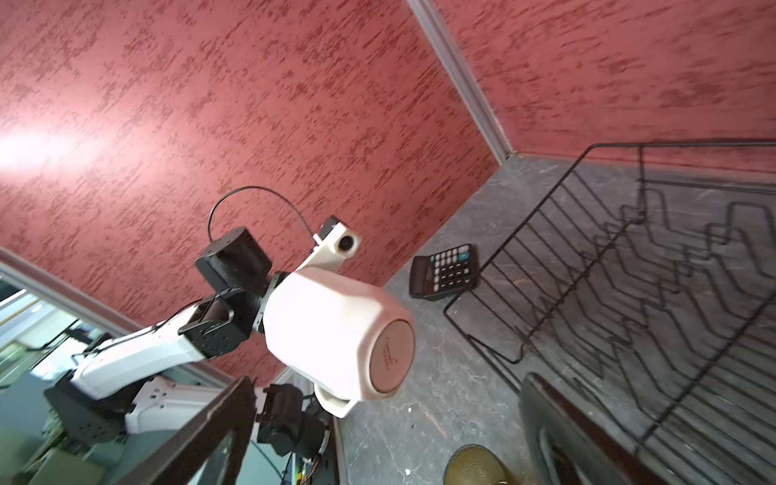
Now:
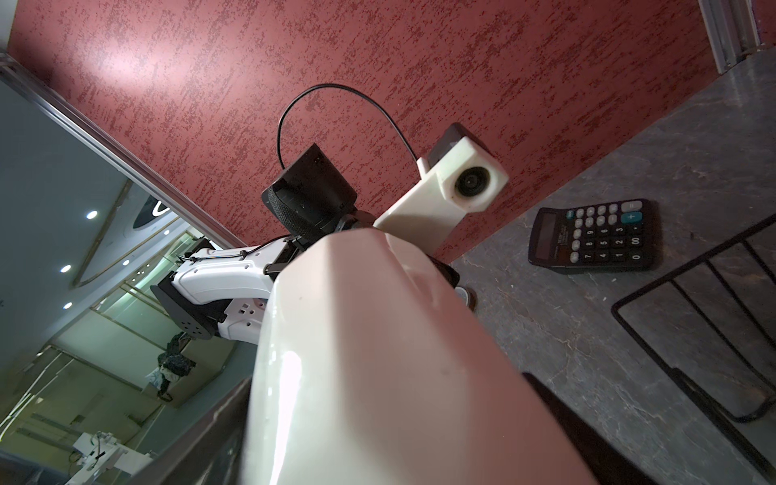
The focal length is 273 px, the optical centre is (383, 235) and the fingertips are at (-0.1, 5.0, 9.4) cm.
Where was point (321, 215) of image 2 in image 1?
[248, 275]
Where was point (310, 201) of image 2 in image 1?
[240, 264]
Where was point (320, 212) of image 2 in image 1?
[247, 273]
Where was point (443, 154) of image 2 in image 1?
[328, 231]
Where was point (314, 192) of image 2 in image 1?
[243, 258]
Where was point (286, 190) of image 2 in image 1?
[225, 256]
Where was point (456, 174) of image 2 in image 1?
[338, 240]
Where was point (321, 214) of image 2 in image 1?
[248, 274]
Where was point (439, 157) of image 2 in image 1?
[326, 233]
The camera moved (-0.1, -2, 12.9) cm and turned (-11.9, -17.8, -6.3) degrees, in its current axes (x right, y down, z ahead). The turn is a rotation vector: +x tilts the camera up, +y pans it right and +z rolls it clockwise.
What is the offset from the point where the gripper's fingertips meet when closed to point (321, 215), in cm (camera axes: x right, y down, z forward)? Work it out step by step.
Same point in image 1: (248, 275)
Lens distortion: small
Corrected for the turn = (248, 275) rotated by (11.9, 17.8, 6.3) degrees = (342, 207)
Shift in x = 342 - 321 = 21 px
Pixels from centre = 342 - 383 = -41 px
Depth = (focal length * move right - pixels from centre * move ahead) / shift = (273 * (-0.1) - (-41) * 12.9) / 21 = (-27.3 - (-528.9)) / 21 = 501.6 / 21 = 23.9 cm
Right of the camera ≈ -5.4 cm
Down from the camera ≈ -1.6 cm
From the fingertips = (right, down, depth) - fingertips = (-5.4, -1.6, 23.9) - (-0.1, 5.0, 9.4) = (-5.3, -6.6, 14.5) cm
Between the fingers? no
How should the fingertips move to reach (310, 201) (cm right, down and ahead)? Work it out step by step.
Same point in image 1: (240, 264)
Lens distortion: small
Corrected for the turn = (240, 264) rotated by (11.9, 17.8, 6.3) degrees = (336, 197)
Shift in x = 336 - 310 = 26 px
Pixels from centre = 336 - 383 = -47 px
Depth = (focal length * move right - pixels from centre * move ahead) / shift = (273 * (-0.1) - (-47) * 12.9) / 26 = (-27.3 - (-606.3)) / 26 = 579 / 26 = 22.3 cm
Right of the camera ≈ -6.0 cm
Down from the camera ≈ -2.6 cm
From the fingertips = (right, down, depth) - fingertips = (-6.0, -2.6, 22.3) - (-0.1, 5.0, 9.4) = (-5.9, -7.6, 12.9) cm
Between the fingers? no
